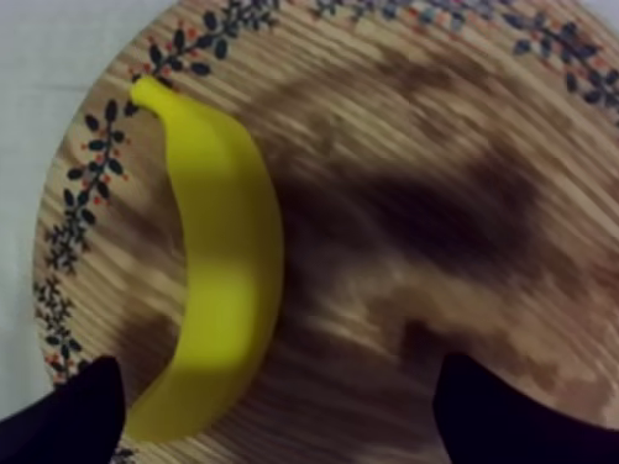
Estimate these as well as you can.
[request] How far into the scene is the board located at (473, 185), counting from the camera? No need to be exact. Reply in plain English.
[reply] The estimated depth of the board located at (473, 185) from the camera is 18 cm.
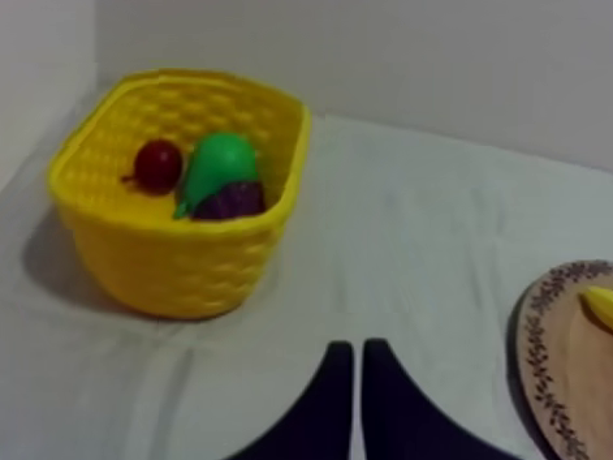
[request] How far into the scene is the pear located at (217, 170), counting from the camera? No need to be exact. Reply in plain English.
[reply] The estimated depth of the pear located at (217, 170) from the camera is 44 cm.
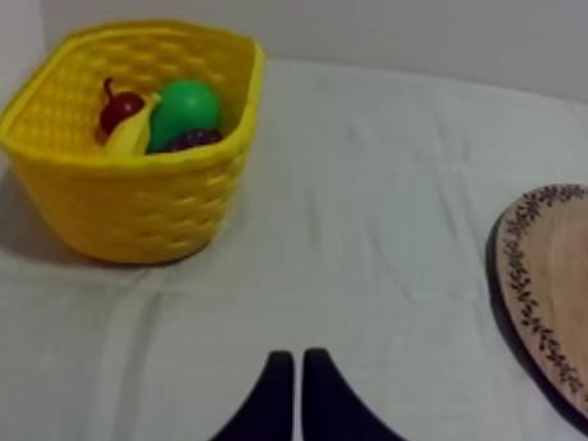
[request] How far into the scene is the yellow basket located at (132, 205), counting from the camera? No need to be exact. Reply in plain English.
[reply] The estimated depth of the yellow basket located at (132, 205) from the camera is 29 cm.
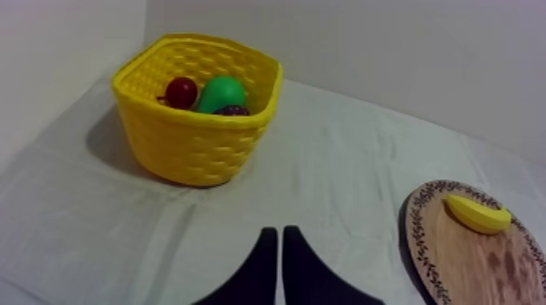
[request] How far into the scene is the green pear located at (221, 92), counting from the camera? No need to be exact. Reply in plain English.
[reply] The estimated depth of the green pear located at (221, 92) from the camera is 42 cm.
